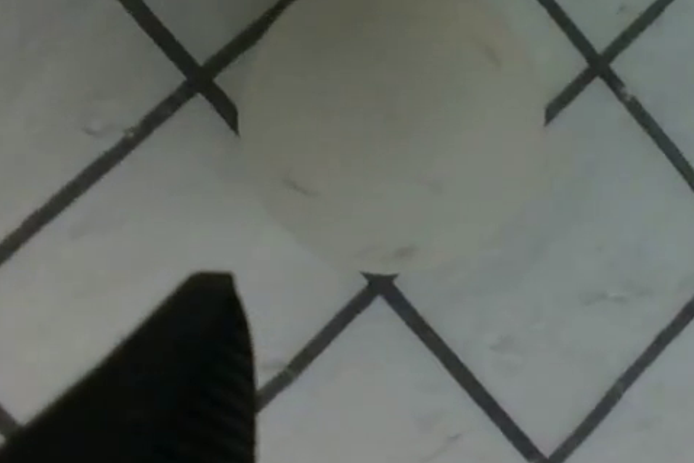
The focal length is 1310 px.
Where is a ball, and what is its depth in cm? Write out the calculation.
Location: (392, 103)
Endpoints: (245, 158), (536, 82)
Apparent size = sqrt((536 - 245)**2 + (158 - 82)**2) = 301 px
Real size ~ 3.7 cm
Depth = focal length * real size / apparent size = 1310 * 3.7 / 301 = 16.1 cm
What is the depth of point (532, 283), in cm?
19.8
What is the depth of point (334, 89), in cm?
15.6
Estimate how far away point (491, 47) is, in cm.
16.2
